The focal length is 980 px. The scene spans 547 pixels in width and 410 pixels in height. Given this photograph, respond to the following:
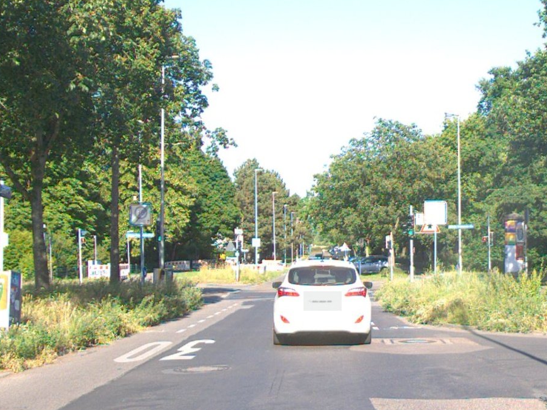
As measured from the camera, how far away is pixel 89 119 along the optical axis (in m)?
30.2

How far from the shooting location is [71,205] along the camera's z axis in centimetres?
8169

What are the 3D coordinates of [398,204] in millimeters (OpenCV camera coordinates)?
(9687, -70, 75516)

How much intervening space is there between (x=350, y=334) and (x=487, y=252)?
200ft

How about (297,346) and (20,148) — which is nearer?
(297,346)

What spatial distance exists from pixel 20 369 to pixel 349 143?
63.4m

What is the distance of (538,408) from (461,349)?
6712 millimetres

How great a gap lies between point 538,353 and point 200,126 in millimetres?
24258

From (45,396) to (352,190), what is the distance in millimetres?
64442

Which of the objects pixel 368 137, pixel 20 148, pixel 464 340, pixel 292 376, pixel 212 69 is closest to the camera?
pixel 292 376

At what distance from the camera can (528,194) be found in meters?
72.8

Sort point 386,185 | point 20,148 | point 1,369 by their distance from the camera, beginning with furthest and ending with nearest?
point 386,185 → point 20,148 → point 1,369

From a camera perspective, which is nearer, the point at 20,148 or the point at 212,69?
the point at 20,148

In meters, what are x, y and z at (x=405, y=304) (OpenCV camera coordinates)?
(3.72, 2.70, 27.39)

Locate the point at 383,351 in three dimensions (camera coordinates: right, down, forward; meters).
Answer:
(1.83, 2.34, 16.21)

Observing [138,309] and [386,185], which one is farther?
[386,185]

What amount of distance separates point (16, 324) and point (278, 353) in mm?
4037

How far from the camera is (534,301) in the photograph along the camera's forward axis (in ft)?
67.3

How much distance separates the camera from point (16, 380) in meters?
13.5

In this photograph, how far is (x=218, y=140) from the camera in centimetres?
3677

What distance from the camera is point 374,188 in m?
73.0

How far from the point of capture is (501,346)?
1657cm

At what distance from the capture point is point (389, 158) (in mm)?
71670
